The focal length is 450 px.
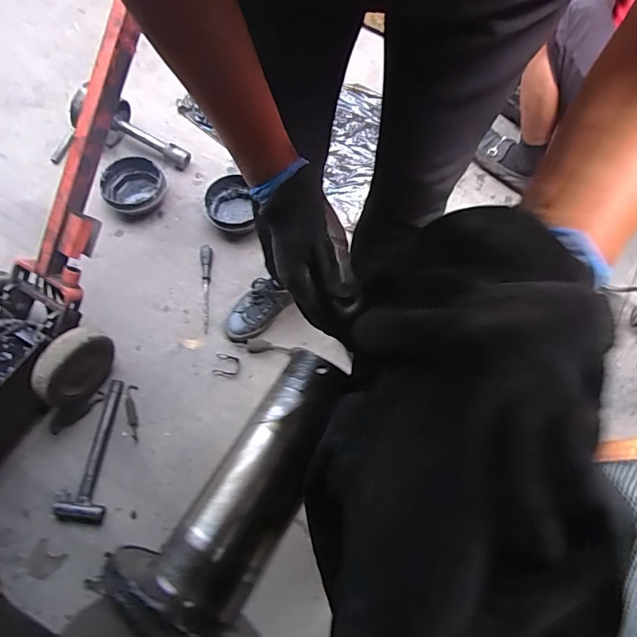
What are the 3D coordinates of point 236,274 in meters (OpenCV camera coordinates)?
(-0.207, -0.110, 1.136)

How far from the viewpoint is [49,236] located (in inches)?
34.55

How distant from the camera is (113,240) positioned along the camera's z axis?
1.17 meters

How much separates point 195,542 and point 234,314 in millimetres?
714

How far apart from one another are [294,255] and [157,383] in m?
0.75

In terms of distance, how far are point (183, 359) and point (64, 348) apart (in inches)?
9.88

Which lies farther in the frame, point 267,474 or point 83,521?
point 83,521

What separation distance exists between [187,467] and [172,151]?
32.31 inches

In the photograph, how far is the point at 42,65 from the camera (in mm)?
1415

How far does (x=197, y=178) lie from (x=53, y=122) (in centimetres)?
49.2

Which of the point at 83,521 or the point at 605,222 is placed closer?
the point at 605,222

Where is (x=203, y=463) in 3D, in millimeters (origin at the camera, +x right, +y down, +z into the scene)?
(-241, 302, 939)

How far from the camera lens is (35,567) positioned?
2.855 ft

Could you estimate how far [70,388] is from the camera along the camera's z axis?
0.90 meters

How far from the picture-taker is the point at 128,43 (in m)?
0.80

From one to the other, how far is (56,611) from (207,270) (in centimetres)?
75.1

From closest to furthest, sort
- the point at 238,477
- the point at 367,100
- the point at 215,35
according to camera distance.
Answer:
the point at 215,35 → the point at 238,477 → the point at 367,100

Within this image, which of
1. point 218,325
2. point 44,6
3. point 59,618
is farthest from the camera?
point 44,6

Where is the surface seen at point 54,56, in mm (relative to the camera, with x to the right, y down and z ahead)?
(-840, -832, 1438)

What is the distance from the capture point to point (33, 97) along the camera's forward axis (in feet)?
4.39

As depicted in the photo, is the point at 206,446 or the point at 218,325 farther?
the point at 218,325

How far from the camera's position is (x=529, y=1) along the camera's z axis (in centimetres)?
44.4

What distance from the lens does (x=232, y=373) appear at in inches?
40.68
